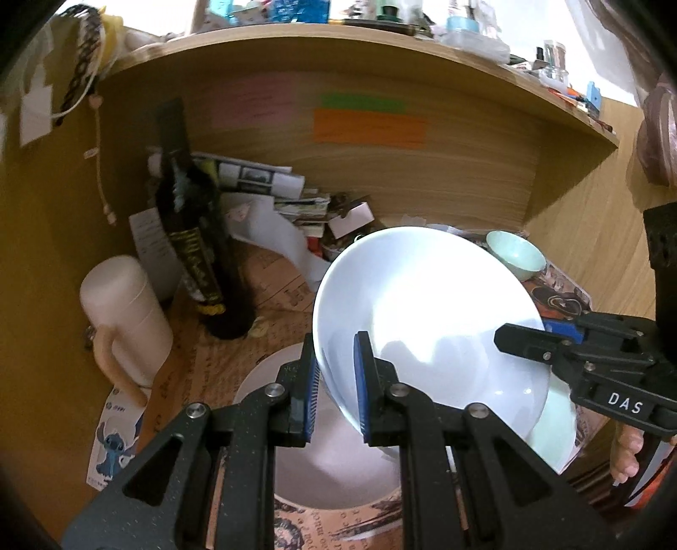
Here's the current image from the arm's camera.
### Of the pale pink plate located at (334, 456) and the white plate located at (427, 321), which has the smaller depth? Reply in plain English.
Should be the white plate.

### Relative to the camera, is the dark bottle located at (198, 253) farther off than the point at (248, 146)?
No

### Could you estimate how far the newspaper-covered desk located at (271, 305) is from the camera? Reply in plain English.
That's 34.0 cm.

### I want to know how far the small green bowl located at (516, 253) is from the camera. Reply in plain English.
Its depth is about 48.2 cm.

